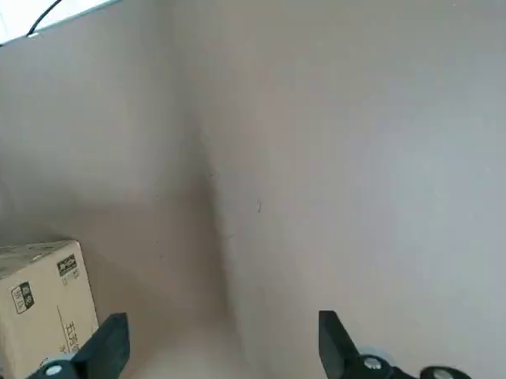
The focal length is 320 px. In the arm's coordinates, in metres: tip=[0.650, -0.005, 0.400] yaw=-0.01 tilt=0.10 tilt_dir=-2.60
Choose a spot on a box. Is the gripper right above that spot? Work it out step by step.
Box: pixel (37, 317)
Where the gripper would land: (258, 195)
Error right in the image ≈ -0.315 m
Error up in the image ≈ -0.162 m
Image right, in the arm's axes = (cos(yaw), sin(yaw)) = (cos(-0.01), sin(-0.01)) = (1.000, -0.010)
Image up, in the arm's axes = (-sin(yaw), cos(yaw)) = (0.010, 1.000)
Move = error right · image right + error up · image up = -0.315 · (1.000, -0.010) + (-0.162) · (0.010, 1.000) = (-0.317, -0.159) m
Target = tip + move = (0.650, -0.005) + (-0.317, -0.159) = (0.333, -0.164) m
Distance to move = √((-0.317)² + (-0.159)²) = 0.355 m
Lined up (within 0.02 m)? 0.355 ≥ 0.02, so no
